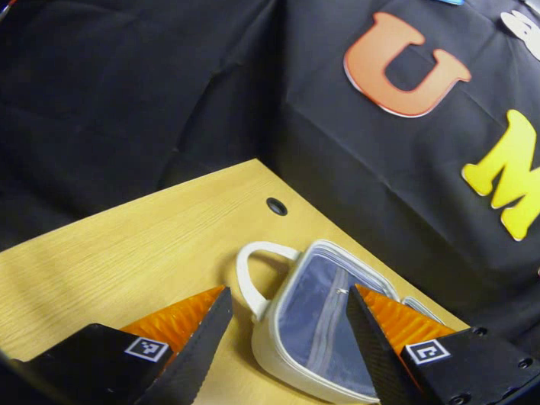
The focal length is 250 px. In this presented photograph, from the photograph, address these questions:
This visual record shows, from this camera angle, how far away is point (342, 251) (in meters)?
0.36

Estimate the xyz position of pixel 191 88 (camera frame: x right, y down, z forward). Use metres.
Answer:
(-0.201, -0.310, 0.511)

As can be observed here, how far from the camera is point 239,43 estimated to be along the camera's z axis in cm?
46.7

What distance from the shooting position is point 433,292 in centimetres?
57.5

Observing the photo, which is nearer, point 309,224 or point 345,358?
point 345,358

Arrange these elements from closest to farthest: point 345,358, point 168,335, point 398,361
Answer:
1. point 398,361
2. point 168,335
3. point 345,358

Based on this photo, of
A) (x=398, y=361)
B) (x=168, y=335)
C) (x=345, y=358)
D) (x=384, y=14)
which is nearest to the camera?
(x=398, y=361)

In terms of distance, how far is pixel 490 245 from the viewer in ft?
1.51

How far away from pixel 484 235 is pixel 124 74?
100.5cm

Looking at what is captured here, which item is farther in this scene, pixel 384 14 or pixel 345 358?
pixel 384 14

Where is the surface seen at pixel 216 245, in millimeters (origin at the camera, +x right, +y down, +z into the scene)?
(-70, 62, 301)

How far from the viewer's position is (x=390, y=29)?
376mm

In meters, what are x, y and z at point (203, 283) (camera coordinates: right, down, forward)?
(-0.074, 0.100, 0.244)

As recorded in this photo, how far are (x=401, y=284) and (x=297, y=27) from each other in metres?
0.78

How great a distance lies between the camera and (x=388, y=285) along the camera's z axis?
356mm

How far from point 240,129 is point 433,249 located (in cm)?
63.6

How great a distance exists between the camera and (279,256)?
13.79 inches

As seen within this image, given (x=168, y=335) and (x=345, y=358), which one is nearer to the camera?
(x=168, y=335)

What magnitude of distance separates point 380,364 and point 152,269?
0.22 meters

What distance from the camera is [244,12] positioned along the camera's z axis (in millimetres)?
404

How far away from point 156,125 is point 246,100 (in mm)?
241

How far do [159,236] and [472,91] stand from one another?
0.69 meters

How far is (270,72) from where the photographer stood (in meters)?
0.51
